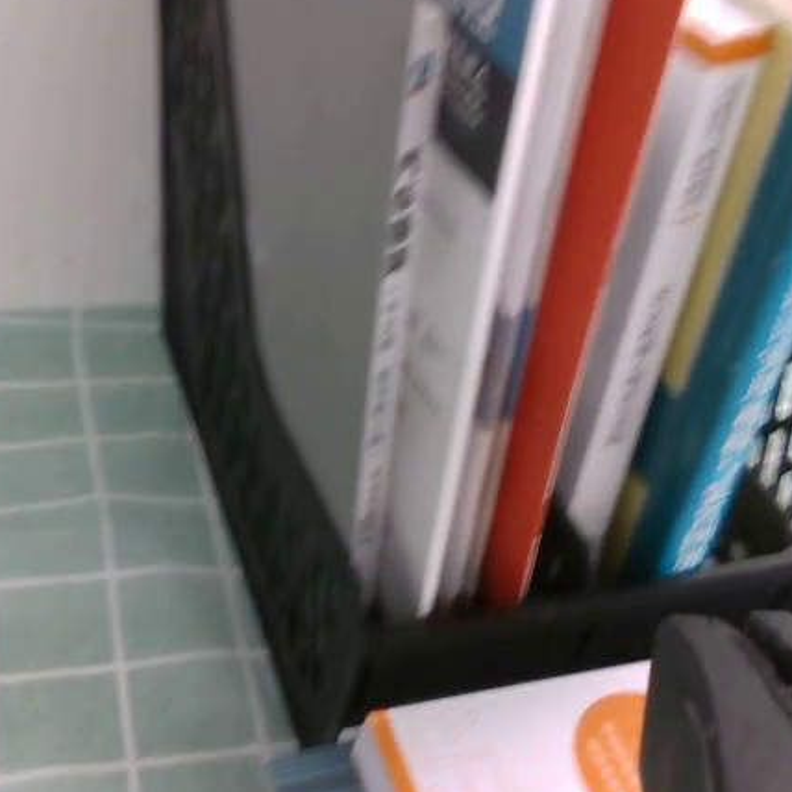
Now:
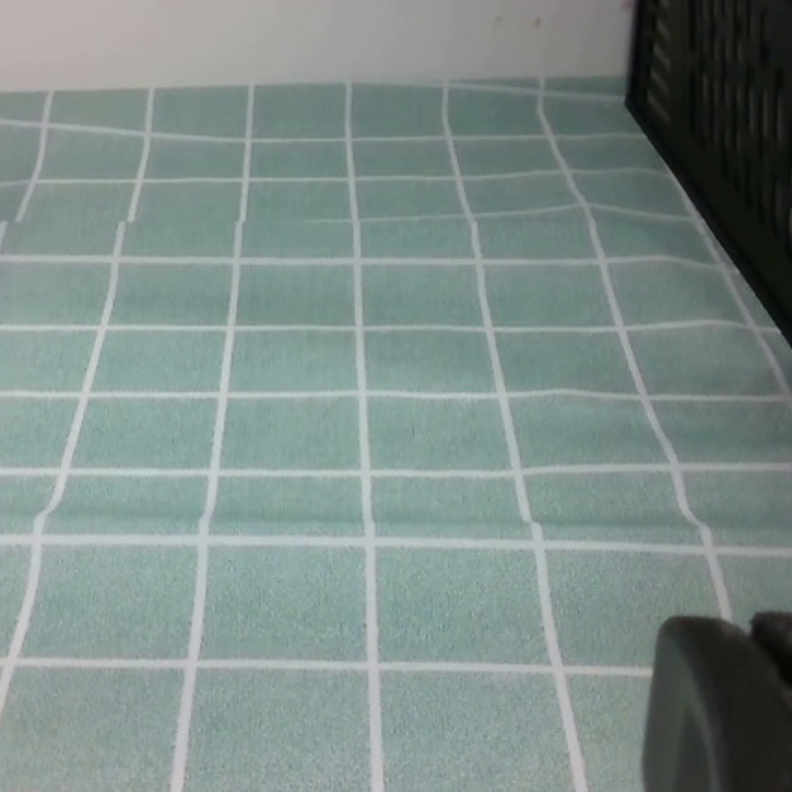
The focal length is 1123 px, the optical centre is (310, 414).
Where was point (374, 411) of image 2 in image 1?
out of view
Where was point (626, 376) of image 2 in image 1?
[117, 736]
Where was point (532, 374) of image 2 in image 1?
[24, 746]
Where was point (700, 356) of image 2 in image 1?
[191, 700]
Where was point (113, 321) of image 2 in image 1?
out of view
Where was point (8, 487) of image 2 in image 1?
out of view
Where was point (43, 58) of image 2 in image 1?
out of view
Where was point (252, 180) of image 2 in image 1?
out of view
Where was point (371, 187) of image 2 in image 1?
out of view
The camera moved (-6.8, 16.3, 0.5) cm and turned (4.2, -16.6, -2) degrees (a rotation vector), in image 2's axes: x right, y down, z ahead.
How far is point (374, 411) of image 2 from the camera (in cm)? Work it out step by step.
Same point in image 1: out of view, so can't triangulate
Estimated depth ≈ 39.2 cm
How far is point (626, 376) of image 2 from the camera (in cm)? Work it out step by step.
Same point in image 1: (117, 736)
Lens distortion: small
Without the rotation = (117, 736) rotated by (-4.2, 16.6, 2) degrees = (431, 823)
Disparity in y = 823 - 376 = 447 px
Pixels from centre = 823 - 414 = 409 px
Depth = (focal length · move down - pixels from centre · move ahead) / disparity = (1123 · 16.3 - 409 · 0.5) / 447 = (18304.9 - 204.5) / 447 = 18100.4 / 447 = 40.5 cm
